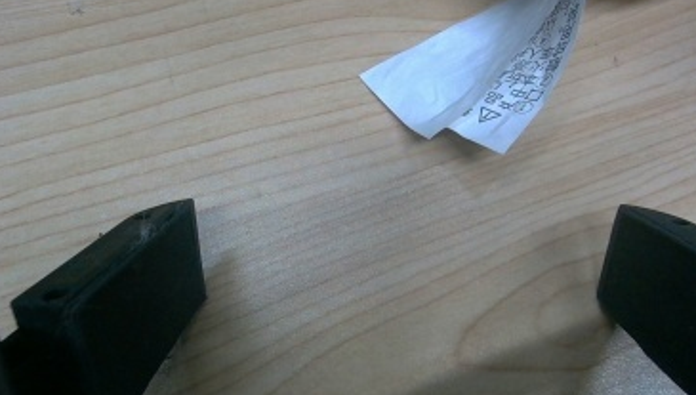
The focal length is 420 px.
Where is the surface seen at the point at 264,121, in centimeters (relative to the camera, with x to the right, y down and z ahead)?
(-2.4, -2.1, 11.8)

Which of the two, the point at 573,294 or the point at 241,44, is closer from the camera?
the point at 573,294

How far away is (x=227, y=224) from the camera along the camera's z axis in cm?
10.5

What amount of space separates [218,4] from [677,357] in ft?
0.492

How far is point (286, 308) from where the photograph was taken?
3.76 inches

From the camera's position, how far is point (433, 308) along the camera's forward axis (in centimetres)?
9.4

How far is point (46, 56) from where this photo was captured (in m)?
0.131

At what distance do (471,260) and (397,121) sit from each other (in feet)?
0.144

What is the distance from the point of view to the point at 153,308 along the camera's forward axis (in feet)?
0.235

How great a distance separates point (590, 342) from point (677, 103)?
0.078 meters

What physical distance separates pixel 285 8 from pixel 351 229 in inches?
3.16

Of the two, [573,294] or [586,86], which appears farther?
[586,86]

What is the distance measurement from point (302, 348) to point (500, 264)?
0.050 meters

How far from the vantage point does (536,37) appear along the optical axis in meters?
0.110

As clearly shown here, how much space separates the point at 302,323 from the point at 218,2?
0.108 metres

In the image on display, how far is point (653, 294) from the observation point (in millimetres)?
67

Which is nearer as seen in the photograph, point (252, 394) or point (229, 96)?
point (252, 394)

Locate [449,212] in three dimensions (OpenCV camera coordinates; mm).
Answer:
(26, 4, 105)

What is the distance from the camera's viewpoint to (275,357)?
0.091 m

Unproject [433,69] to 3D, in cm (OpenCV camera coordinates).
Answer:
(2.5, -3.8, 12.2)

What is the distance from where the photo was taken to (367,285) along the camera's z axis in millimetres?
97
